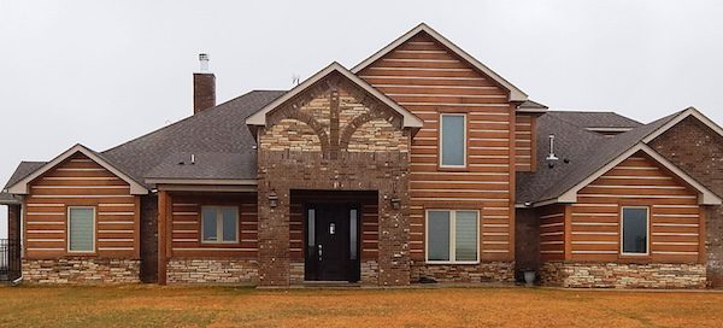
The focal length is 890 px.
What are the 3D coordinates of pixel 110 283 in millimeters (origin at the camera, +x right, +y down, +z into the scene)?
(-7546, 3601, 26641)

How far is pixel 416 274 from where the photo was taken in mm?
26734

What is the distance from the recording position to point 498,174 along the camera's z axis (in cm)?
2719

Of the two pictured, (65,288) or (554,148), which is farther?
(554,148)

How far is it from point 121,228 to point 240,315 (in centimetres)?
1095

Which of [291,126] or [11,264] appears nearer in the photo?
[291,126]

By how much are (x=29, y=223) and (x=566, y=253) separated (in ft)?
52.1

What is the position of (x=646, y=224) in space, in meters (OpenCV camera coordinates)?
(8.26, 1.76, 25.70)

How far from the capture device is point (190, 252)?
2669cm

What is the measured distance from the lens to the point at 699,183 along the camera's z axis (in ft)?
83.5

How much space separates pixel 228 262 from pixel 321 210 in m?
3.21

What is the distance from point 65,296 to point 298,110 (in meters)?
7.74

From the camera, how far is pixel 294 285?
82.0 ft

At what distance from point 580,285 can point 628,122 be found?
12.3 m

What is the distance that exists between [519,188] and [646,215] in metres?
4.22

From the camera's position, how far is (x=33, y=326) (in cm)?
1578

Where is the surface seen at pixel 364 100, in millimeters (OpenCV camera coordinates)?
(83, -1752, 24562)

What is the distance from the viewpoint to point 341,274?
89.7 feet

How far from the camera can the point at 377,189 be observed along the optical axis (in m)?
24.5

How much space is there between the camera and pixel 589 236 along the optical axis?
1004 inches
